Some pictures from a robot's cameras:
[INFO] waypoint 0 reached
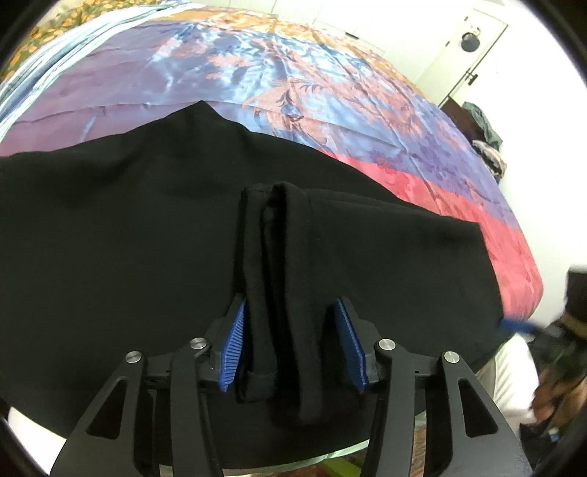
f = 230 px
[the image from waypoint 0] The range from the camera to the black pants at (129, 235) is 11.1 cm.
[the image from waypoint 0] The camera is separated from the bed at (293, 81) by 30.8 cm.
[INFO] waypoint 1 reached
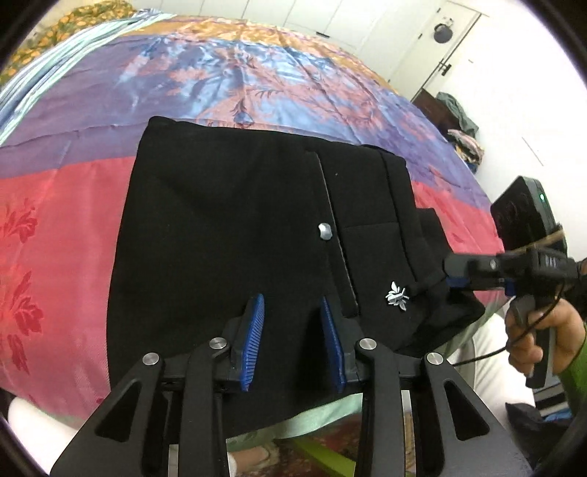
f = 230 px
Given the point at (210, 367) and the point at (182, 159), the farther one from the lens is the point at (182, 159).
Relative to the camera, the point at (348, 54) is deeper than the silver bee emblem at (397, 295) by 95.7 cm.
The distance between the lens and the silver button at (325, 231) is 15.0 cm.
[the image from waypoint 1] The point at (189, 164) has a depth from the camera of 14.4 cm.
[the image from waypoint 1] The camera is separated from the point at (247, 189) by 14.7 cm.
